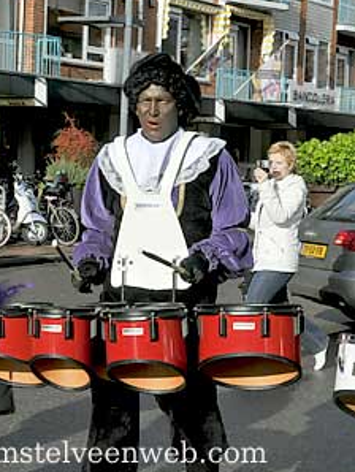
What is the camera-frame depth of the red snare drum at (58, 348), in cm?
360.9
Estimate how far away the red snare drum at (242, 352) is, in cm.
363.5
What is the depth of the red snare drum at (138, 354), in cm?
356.4
